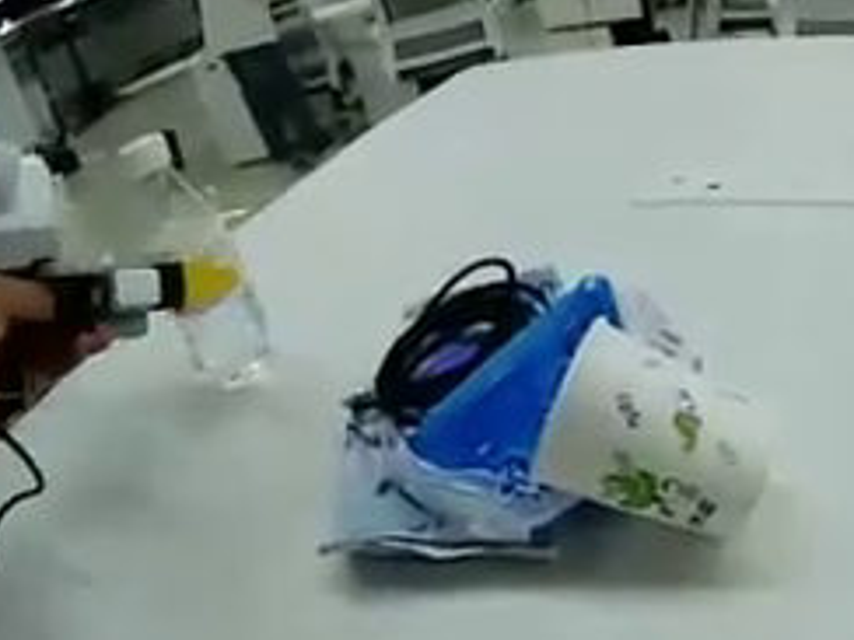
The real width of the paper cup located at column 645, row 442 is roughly 3 inches.
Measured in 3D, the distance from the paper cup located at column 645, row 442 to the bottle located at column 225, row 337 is 12 inches.
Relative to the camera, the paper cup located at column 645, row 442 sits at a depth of 10 inches.
